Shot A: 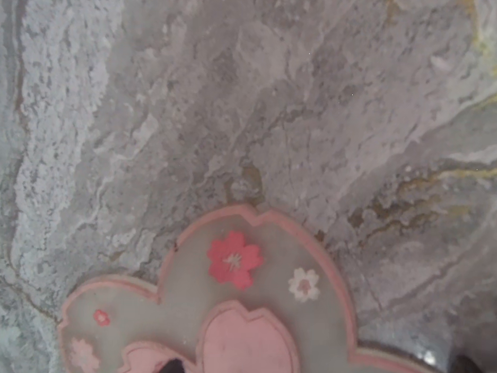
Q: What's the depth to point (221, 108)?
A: 10.4 centimetres.
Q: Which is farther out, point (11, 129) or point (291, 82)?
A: Point (11, 129).
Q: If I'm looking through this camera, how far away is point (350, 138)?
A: 8.9 centimetres.
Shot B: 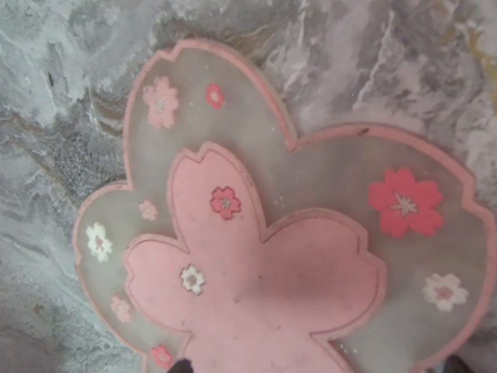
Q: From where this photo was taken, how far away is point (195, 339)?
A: 13.9 centimetres.
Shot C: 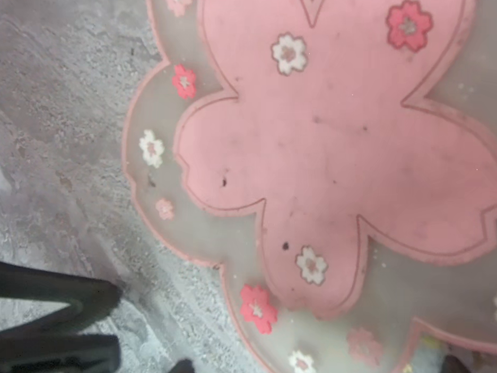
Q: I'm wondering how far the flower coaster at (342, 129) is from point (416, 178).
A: 2.3 centimetres.
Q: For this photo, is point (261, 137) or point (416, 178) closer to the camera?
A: Point (416, 178).
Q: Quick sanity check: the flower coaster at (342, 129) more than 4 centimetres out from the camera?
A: Yep.
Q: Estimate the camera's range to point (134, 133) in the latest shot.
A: 14.3 centimetres.
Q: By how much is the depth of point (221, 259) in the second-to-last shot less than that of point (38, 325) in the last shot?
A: 4.1 centimetres.
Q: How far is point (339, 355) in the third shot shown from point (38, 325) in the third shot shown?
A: 12.4 centimetres.
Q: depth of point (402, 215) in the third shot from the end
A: 8.8 centimetres.
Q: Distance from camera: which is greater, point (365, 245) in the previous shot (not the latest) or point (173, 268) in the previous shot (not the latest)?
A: Point (173, 268) in the previous shot (not the latest).
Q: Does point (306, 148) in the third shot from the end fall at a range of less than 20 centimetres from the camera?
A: Yep.
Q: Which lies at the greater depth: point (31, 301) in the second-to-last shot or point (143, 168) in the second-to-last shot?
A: Point (31, 301) in the second-to-last shot.
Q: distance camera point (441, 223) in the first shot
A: 8.4 centimetres.
